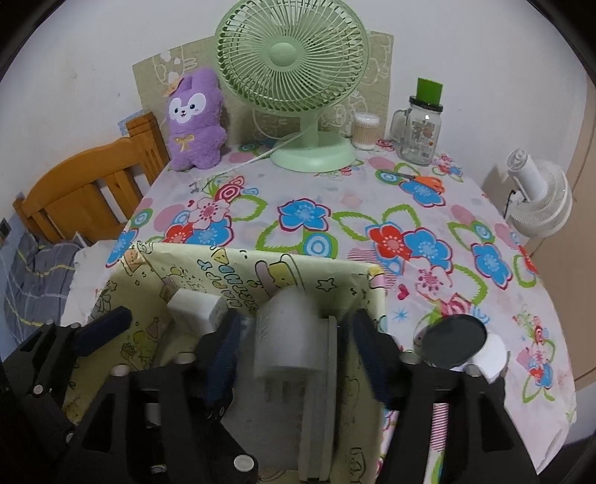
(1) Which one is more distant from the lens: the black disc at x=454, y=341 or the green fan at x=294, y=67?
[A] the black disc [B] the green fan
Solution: B
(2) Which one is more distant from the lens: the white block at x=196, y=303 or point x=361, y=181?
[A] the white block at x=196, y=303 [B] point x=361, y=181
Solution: B
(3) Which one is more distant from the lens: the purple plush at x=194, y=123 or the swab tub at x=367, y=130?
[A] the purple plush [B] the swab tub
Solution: B
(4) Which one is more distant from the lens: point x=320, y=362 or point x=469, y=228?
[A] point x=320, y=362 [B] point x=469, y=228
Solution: B
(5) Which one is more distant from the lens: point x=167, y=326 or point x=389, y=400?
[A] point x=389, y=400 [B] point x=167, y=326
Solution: B
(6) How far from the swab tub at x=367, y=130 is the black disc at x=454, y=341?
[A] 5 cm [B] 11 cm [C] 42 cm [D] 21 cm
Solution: C
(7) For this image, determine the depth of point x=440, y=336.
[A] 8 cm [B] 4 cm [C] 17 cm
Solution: C
